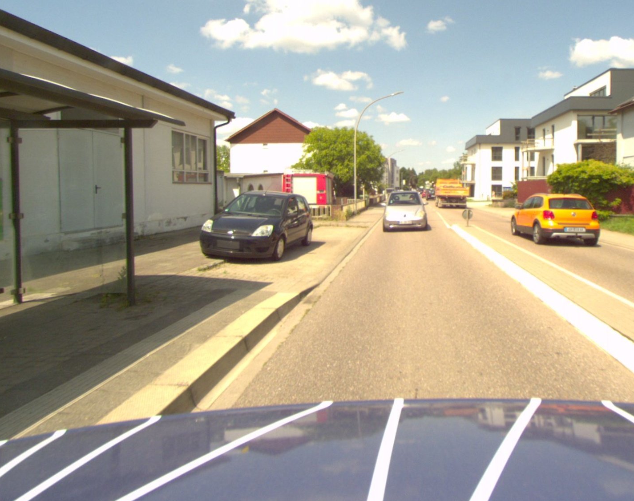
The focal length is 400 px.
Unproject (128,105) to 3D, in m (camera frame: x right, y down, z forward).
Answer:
(-5.38, -4.36, 12.96)

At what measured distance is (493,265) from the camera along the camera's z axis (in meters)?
7.95

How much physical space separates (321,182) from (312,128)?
18.3 meters

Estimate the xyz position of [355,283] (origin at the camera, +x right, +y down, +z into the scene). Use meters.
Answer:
(0.79, 0.59, 7.64)

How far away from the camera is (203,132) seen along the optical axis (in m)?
17.3

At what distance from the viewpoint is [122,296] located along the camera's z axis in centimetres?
583

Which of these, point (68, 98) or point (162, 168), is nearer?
point (68, 98)

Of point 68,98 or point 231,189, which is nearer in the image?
point 68,98

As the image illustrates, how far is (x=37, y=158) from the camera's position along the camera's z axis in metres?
10.3

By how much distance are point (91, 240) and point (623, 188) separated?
18098mm

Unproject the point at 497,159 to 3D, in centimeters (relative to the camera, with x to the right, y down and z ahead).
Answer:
(3207, -1577, 6547)

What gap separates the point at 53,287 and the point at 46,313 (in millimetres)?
1780

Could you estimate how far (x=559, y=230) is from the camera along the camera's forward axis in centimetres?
919

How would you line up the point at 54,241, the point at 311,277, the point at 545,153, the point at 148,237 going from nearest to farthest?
the point at 311,277 → the point at 54,241 → the point at 148,237 → the point at 545,153

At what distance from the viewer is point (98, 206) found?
39.8 ft

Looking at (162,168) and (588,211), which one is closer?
(588,211)

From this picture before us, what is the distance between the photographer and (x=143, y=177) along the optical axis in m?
13.8

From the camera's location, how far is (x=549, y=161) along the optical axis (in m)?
43.1

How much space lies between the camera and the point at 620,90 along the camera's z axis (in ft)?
112

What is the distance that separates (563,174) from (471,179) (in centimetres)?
5599

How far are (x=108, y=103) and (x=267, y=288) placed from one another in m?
8.30

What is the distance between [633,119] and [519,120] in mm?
45109

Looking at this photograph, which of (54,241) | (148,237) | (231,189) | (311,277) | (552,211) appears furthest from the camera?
(231,189)
